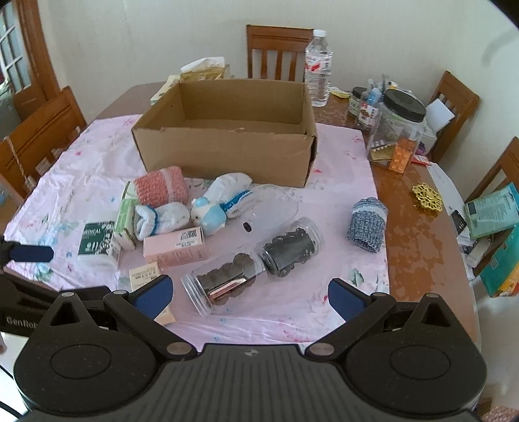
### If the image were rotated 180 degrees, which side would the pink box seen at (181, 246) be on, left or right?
Right

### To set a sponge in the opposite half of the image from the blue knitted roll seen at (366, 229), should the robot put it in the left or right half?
Left

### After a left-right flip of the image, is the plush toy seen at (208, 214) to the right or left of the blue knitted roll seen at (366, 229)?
Right

